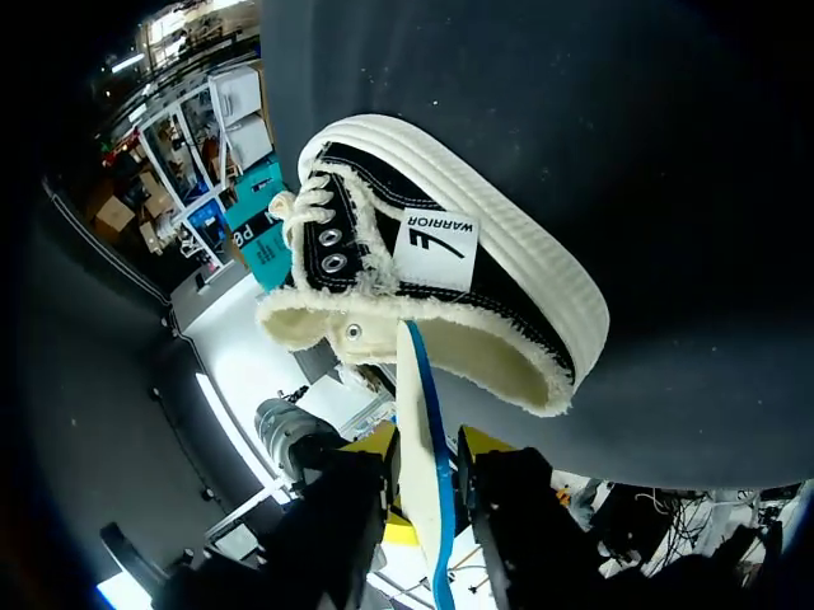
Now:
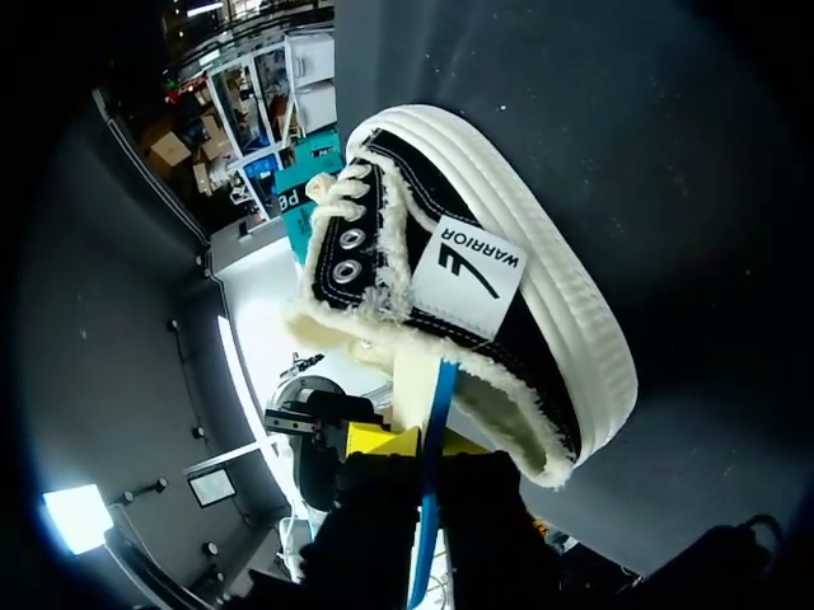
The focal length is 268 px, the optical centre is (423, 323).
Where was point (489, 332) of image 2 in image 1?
[464, 286]
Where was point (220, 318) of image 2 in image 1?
[198, 375]
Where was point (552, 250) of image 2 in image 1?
[500, 210]
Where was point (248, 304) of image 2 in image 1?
[222, 354]
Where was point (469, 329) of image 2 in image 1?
[448, 288]
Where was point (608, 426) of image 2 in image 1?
[592, 339]
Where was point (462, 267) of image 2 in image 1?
[430, 242]
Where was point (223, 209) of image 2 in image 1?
[176, 265]
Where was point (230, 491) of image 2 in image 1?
[256, 543]
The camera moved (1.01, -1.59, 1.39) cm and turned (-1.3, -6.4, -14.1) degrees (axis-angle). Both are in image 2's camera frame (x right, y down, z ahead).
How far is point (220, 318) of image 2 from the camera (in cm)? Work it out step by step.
In image 1: (198, 375)
Lens distortion: too large to triangulate
Depth by eye ≈ 242.9 cm
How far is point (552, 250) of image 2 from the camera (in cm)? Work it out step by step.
In image 1: (500, 210)
Lens distortion: too large to triangulate
Depth by eye ≈ 9.7 cm
